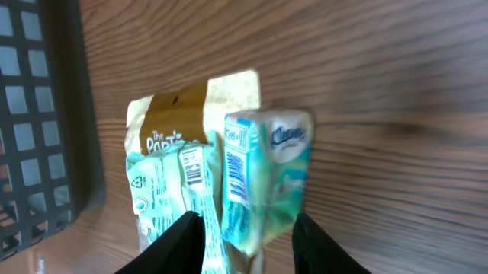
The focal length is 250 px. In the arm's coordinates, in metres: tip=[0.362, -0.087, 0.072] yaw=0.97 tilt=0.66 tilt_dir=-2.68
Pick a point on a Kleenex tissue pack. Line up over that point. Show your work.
Kleenex tissue pack: at (268, 135)
Where the gripper would land: (290, 190)
Offset right in the picture: about -0.005 m
Offset up in the picture: about 0.030 m
Picture right, in the arm's axes = (cos(yaw), sin(yaw)) = (cos(0.97), sin(0.97)) = (0.565, 0.825)
Picture up, in the arm's axes = (-sin(yaw), cos(yaw)) = (-0.825, 0.565)
Move = offset right * picture right + offset up * picture up = -0.005 * (0.565, 0.825) + 0.030 * (-0.825, 0.565) = (-0.028, 0.013) m
Goal = tip + move = (0.362, -0.087) + (-0.028, 0.013) = (0.334, -0.074) m
Distance to move = sqrt((-0.028)^2 + 0.013^2) = 0.031 m
Lined up before moving (within 0.02 m)? 0.031 >= 0.02, so no
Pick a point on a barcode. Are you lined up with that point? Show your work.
Barcode: at (192, 155)
Where the gripper would land: (290, 190)
Offset right in the picture: about -0.075 m
Offset up in the picture: about 0.008 m
Picture right, in the arm's axes = (cos(yaw), sin(yaw)) = (cos(0.97), sin(0.97)) = (0.565, 0.825)
Picture up, in the arm's axes = (-sin(yaw), cos(yaw)) = (-0.825, 0.565)
Move = offset right * picture right + offset up * picture up = -0.075 * (0.565, 0.825) + 0.008 * (-0.825, 0.565) = (-0.049, -0.057) m
Goal = tip + move = (0.362, -0.087) + (-0.049, -0.057) = (0.313, -0.144) m
Distance to move = sqrt((-0.049)^2 + (-0.057)^2) = 0.075 m
Lined up (within 0.02 m)? 0.075 >= 0.02, so no
